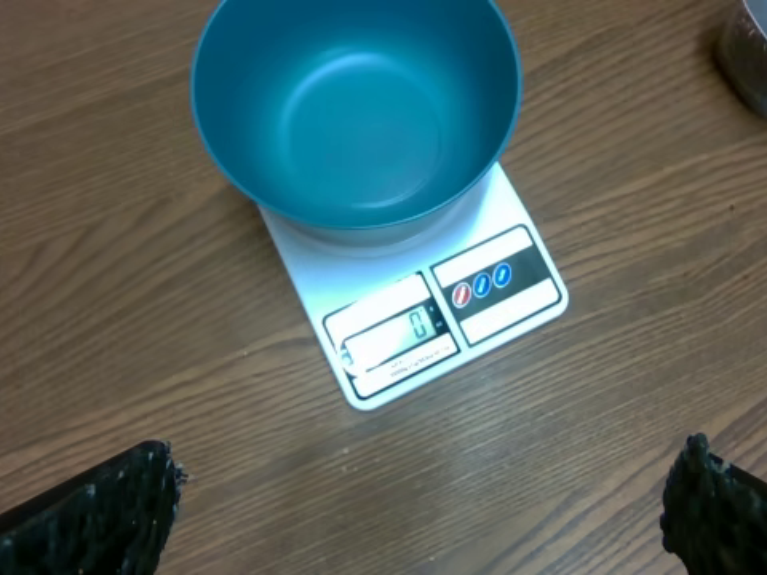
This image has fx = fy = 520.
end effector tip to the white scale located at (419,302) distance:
0.225 meters.
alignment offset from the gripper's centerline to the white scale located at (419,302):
Left by 0.007 meters / down by 0.076 meters.
